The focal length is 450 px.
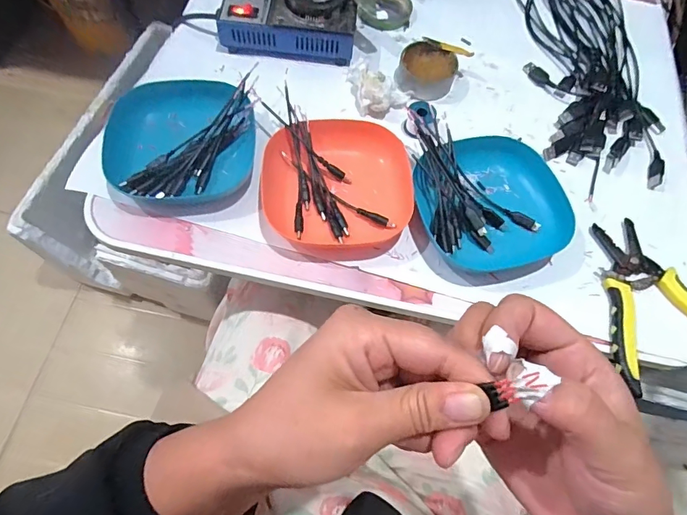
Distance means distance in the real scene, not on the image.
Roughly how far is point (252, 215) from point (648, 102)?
18.23 inches

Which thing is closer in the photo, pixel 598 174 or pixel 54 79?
pixel 598 174

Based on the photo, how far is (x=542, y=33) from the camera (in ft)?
1.855

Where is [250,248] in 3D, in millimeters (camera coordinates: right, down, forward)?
(-87, -8, 417)

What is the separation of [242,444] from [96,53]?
1.357 meters

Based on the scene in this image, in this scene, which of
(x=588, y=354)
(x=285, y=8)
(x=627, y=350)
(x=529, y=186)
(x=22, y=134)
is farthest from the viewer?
(x=22, y=134)

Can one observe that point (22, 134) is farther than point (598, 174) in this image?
Yes

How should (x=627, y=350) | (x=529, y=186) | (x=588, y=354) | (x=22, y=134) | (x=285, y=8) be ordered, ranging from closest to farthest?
(x=588, y=354), (x=627, y=350), (x=529, y=186), (x=285, y=8), (x=22, y=134)

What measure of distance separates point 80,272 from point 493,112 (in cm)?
76.3

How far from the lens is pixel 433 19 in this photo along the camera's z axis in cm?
56.5

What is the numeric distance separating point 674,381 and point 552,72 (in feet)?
2.030

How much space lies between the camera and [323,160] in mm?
440

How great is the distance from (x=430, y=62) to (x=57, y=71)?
3.803 feet

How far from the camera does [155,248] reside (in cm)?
41.1

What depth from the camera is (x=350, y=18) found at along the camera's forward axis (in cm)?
49.9

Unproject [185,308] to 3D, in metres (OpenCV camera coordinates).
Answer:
(-0.316, 0.102, 0.892)

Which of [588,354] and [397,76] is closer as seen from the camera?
[588,354]

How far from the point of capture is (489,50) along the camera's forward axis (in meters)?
0.545

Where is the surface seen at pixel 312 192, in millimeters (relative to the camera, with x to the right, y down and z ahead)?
(-30, -63, 433)

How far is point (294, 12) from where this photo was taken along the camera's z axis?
1.601 feet

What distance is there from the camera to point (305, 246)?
410mm

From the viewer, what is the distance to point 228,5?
492 mm

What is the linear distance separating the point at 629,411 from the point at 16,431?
93.8 centimetres
